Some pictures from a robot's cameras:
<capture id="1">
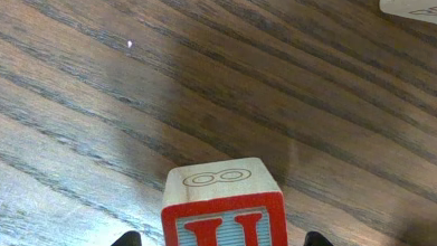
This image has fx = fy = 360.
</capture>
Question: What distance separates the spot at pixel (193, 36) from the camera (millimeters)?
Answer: About 109 millimetres.

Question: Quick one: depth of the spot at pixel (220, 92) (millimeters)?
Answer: About 113 millimetres.

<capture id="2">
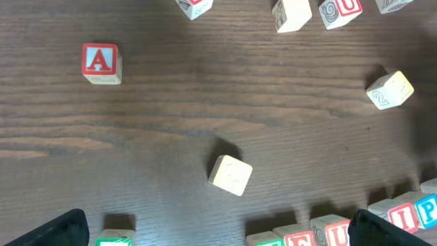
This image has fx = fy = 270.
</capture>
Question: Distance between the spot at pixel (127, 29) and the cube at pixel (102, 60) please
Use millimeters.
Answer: About 62 millimetres.

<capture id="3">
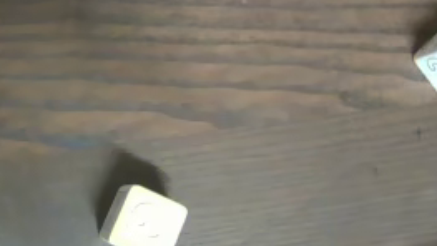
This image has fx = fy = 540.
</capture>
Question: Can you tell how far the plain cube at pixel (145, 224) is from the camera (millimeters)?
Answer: About 253 millimetres.

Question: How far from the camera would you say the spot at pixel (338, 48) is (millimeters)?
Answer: About 339 millimetres.

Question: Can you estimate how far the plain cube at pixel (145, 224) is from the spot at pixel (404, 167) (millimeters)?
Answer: About 170 millimetres.

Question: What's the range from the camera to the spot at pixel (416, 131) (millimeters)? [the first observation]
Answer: About 120 millimetres.

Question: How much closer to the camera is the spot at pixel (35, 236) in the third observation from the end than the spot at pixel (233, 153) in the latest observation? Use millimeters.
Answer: 189 millimetres.

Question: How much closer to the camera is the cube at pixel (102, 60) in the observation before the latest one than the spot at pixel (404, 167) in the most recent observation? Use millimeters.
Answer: 102 millimetres.

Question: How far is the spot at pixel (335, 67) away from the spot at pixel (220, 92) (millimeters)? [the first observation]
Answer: About 37 millimetres.

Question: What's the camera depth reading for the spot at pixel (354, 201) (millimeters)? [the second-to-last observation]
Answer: About 306 millimetres.

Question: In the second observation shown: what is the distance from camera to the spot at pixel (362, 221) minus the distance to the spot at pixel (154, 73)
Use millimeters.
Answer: About -202 millimetres.

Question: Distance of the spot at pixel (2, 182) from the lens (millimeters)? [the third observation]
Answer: About 259 millimetres.

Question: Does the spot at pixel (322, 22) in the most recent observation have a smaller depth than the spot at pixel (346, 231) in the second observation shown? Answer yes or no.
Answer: No.

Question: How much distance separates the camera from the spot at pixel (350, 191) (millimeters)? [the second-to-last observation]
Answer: About 307 millimetres.

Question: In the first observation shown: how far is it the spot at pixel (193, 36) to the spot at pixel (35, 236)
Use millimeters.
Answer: About 82 millimetres.

